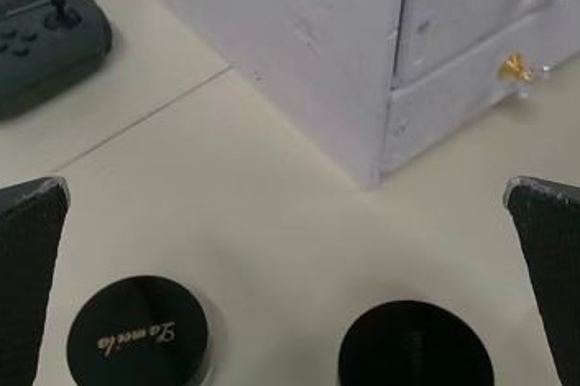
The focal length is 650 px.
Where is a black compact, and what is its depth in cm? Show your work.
Position in the image: (138, 339)
Opposite edges: (68, 353), (209, 353)
Size in pixels = 209 - 68 = 141 px
True size ≈ 5.2 cm
Distance = focal length × true size / size in pixels = 650 × 5.2 / 141 = 24.0 cm
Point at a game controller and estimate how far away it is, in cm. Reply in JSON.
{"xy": [22, 35], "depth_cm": 34.1}
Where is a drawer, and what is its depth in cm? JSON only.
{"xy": [449, 97], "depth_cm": 27.4}
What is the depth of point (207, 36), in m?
0.367
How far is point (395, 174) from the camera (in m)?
0.313
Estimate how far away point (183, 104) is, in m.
0.356
